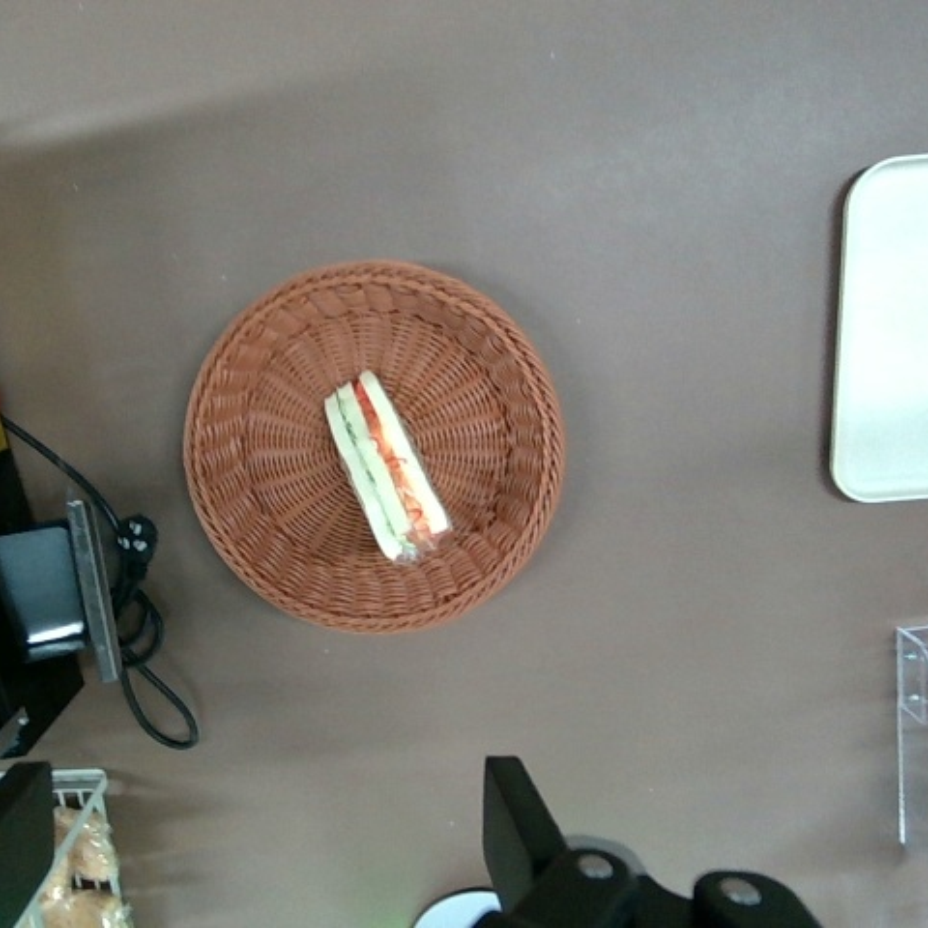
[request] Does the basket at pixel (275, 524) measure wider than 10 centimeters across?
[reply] yes
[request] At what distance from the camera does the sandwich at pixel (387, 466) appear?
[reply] Its depth is about 54.0 centimeters.
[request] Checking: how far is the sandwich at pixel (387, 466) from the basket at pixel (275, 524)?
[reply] The distance is about 14.1 centimeters.
